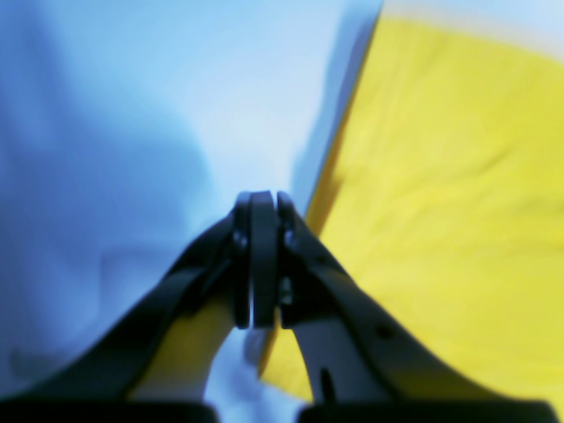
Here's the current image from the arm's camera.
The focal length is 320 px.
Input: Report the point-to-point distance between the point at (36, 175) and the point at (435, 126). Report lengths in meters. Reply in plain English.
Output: Straight-line distance, the point at (36, 175) to the point at (435, 126): 0.222 meters.
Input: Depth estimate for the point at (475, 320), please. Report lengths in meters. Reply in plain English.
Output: In camera coordinates, the point at (475, 320) has a depth of 0.155 meters.
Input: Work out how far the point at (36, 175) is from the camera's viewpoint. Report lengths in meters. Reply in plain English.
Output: The point at (36, 175) is at a depth of 0.180 meters.
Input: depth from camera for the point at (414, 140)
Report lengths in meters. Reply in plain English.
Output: The camera's distance to the point at (414, 140) comes out to 0.160 meters.
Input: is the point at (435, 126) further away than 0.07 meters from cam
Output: yes
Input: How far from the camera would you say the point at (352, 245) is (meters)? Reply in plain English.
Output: Seen from the camera, the point at (352, 245) lies at a depth of 0.160 meters.
